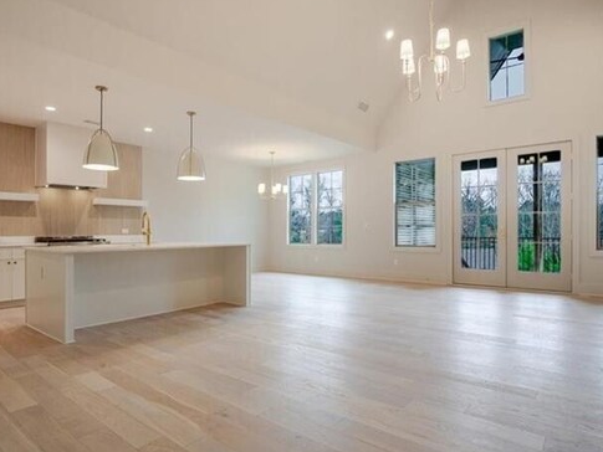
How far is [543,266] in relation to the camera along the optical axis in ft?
21.9

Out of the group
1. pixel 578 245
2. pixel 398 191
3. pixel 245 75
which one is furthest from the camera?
pixel 398 191

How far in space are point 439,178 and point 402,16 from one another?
9.75 ft

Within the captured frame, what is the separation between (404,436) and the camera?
81.6 inches

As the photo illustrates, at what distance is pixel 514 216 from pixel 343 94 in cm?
361

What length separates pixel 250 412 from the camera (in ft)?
7.54

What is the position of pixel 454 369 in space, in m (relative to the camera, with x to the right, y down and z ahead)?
(1.14, 1.07, 3.03)

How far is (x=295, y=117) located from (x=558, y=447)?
530 cm

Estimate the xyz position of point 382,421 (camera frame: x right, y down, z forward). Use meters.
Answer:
(0.44, 1.08, 2.22)

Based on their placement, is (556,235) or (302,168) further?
(302,168)

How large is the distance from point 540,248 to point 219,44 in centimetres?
596

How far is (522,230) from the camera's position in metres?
6.80

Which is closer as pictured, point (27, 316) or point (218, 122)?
point (27, 316)

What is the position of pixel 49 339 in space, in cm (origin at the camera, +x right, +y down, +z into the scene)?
(-248, 111, 378)

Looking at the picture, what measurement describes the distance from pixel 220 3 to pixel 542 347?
4682 mm

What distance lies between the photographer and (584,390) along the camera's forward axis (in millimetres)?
2680

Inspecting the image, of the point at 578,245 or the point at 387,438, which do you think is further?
the point at 578,245

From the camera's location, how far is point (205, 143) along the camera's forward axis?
23.9 feet

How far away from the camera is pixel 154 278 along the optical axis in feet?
15.9

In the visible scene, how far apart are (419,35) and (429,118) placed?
5.06 ft

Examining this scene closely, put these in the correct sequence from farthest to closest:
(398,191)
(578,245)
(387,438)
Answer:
(398,191) → (578,245) → (387,438)

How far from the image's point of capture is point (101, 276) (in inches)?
169

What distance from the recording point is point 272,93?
19.0ft
